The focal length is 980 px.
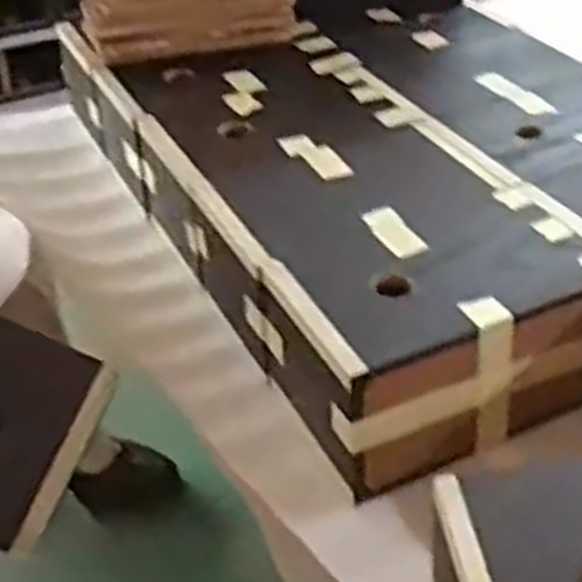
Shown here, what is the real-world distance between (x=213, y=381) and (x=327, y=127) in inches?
9.65

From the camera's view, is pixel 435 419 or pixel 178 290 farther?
pixel 178 290

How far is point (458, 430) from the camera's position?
665 millimetres

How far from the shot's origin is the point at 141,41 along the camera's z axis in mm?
970

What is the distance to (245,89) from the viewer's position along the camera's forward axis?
932mm

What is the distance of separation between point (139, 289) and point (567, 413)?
387 mm

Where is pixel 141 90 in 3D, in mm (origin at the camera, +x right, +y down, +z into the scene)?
(-143, -193, 946)

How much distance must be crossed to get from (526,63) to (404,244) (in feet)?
1.14

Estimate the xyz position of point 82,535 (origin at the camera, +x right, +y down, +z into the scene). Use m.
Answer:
(-0.224, 0.263, 1.126)

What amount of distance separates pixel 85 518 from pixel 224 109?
19.54 inches

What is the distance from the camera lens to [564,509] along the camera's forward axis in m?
0.49

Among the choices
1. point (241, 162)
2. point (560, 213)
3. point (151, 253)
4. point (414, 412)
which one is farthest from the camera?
point (151, 253)

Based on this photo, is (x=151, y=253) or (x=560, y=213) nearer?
(x=560, y=213)

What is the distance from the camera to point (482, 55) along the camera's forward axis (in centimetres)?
97.6

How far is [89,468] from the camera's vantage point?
1104mm

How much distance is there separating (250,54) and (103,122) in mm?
167

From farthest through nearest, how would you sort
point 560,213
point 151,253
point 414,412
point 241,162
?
point 151,253 → point 241,162 → point 560,213 → point 414,412

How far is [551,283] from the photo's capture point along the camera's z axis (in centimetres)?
65.2

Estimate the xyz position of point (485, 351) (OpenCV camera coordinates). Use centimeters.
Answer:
(12.6, 3.9, 63.3)

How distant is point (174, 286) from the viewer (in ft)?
2.88

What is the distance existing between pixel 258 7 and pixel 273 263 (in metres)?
0.40

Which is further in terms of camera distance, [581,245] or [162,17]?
[162,17]

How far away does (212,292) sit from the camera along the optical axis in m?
0.83
